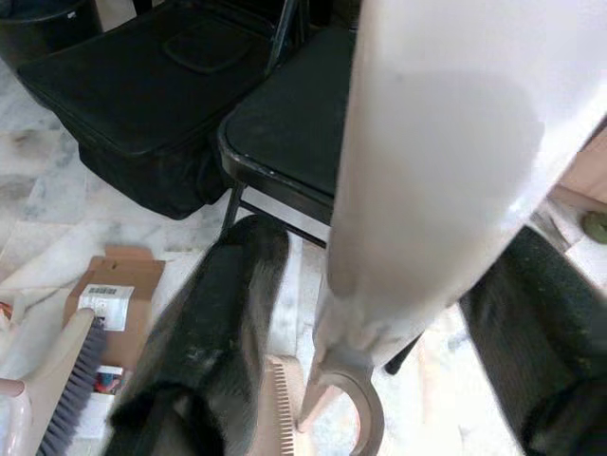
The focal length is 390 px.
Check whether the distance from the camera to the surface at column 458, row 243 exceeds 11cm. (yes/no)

no

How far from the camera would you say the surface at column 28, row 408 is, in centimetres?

48.8cm

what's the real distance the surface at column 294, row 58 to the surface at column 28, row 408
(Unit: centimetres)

58.9cm

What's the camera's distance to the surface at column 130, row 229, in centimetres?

85.2cm

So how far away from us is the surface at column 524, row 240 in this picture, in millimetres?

70mm

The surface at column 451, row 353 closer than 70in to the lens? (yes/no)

yes

